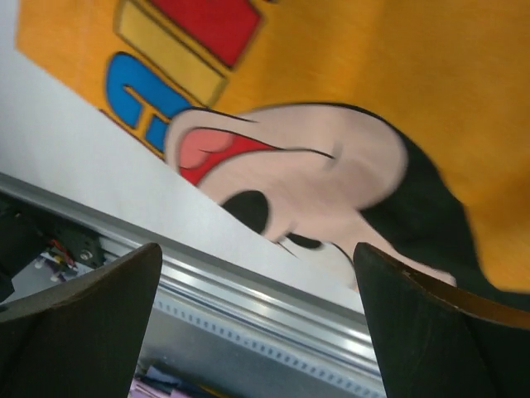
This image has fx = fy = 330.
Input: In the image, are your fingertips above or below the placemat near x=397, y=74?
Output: In the image, the fingertips are below the placemat near x=397, y=74.
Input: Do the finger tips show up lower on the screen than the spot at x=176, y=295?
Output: No.
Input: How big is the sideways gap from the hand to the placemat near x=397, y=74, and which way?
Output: Approximately 6.9 cm right.
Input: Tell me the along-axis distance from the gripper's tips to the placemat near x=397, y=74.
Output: About 6.9 cm, forward only.
